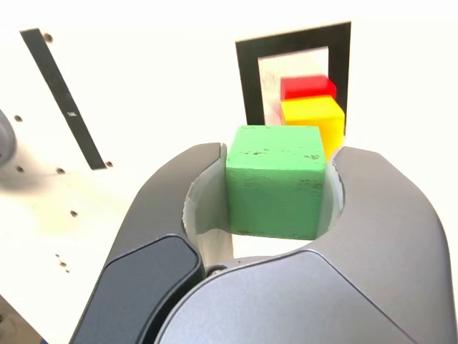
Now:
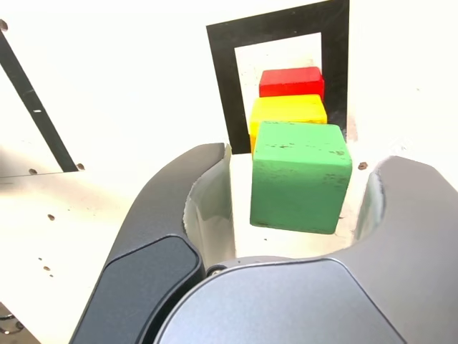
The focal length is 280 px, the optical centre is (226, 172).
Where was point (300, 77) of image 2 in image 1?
[315, 83]
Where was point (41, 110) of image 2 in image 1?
[76, 114]
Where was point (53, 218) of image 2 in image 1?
[75, 215]
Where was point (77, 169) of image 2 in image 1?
[106, 167]
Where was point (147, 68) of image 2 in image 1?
[180, 75]
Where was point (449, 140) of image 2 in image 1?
[425, 131]
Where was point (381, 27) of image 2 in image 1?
[374, 44]
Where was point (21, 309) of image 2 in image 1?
[30, 310]
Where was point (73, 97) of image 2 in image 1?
[108, 101]
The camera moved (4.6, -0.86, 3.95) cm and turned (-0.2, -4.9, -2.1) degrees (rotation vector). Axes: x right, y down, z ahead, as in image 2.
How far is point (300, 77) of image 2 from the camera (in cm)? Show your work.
Match in image 1: (315, 83)
Lens distortion: small
Corrected for the turn = (315, 83) rotated by (0.2, 4.9, 2.1) degrees = (346, 83)
Parallax in x = 346 - 300 = 46 px
Pixels from centre = 346 - 226 = 120 px
Depth = (focal length × move right - pixels from centre × move ahead) / parallax = (280 × 4.6 - 120 × 3.95) / 46 = (1288 - 474) / 46 = 814 / 46 = 17.7 cm
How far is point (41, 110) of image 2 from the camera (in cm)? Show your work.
Match in image 1: (76, 114)
Lens distortion: small
Corrected for the turn = (76, 114) rotated by (0.2, 4.9, 2.1) degrees = (108, 111)
Parallax in x = 108 - 41 = 67 px
Pixels from centre = 108 - 226 = -118 px
Depth = (focal length × move right - pixels from centre × move ahead) / parallax = (280 × 4.6 - (-118) × 3.95) / 67 = (1288 - (-466.1)) / 67 = 1754.1 / 67 = 26.2 cm
